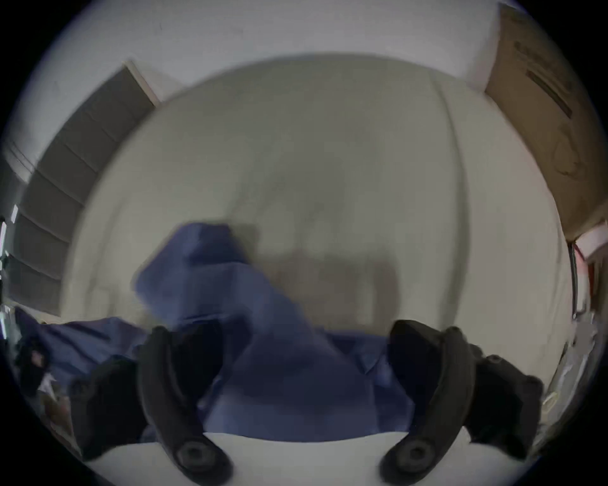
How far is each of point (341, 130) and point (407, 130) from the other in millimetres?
80

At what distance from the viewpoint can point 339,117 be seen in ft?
0.574

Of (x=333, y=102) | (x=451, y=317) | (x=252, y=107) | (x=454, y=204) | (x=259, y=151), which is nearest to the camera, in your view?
(x=451, y=317)

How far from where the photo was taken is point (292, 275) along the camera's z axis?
122 millimetres

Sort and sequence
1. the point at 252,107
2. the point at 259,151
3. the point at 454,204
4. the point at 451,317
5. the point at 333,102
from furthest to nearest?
the point at 252,107
the point at 333,102
the point at 259,151
the point at 454,204
the point at 451,317

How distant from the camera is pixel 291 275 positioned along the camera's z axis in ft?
0.399

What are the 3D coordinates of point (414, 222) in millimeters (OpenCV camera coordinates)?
(86, -16, 122)

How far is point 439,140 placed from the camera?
14.9cm

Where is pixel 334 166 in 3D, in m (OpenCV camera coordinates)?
(0.027, -0.068, 0.149)

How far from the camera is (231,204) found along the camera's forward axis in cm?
15.0

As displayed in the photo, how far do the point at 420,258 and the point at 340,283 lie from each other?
6.2cm

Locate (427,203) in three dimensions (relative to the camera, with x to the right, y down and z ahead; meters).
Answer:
(0.104, -0.033, 0.126)

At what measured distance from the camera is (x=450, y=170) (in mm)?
134

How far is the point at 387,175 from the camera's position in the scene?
0.458ft

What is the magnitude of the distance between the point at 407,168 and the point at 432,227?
0.061 metres

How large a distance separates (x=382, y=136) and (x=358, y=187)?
80mm

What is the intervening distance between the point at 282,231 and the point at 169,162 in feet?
0.730

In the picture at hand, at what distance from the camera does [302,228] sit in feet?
0.435

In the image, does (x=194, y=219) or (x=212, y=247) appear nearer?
(x=212, y=247)

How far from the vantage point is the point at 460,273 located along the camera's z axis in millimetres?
104

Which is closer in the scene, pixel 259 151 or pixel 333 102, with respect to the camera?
pixel 259 151

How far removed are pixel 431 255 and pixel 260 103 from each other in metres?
0.289

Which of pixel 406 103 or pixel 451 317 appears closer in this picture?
pixel 451 317
